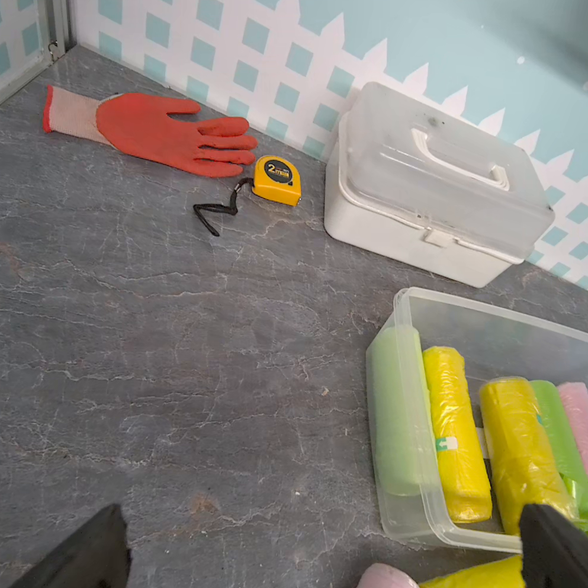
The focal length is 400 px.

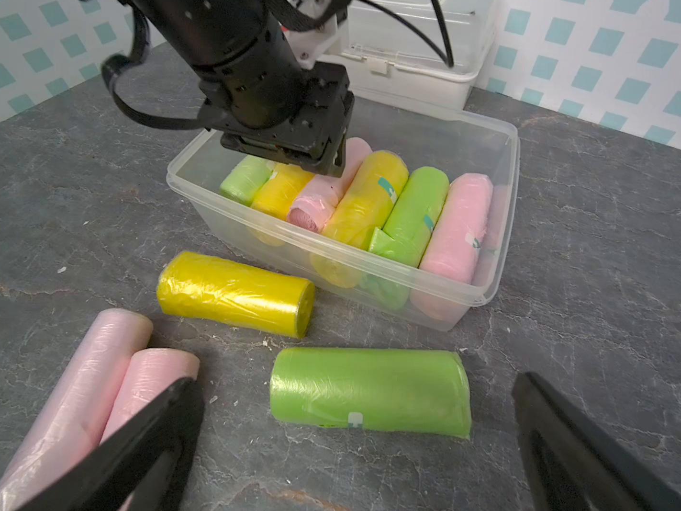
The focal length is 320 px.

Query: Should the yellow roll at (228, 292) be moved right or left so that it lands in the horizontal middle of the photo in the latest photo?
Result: right
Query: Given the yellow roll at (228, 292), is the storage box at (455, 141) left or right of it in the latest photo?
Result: right
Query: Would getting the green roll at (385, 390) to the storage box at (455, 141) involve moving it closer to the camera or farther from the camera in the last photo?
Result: farther
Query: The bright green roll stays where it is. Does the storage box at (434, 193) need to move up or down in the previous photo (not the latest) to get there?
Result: down
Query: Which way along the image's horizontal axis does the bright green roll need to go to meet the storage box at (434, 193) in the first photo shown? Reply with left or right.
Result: left
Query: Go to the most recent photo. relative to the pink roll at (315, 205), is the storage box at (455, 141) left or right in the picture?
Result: right
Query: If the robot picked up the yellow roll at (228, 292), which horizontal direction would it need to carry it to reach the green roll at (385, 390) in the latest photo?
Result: right
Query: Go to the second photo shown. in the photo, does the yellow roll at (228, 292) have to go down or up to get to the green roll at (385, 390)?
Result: down
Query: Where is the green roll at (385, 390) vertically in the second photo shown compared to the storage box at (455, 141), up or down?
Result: down
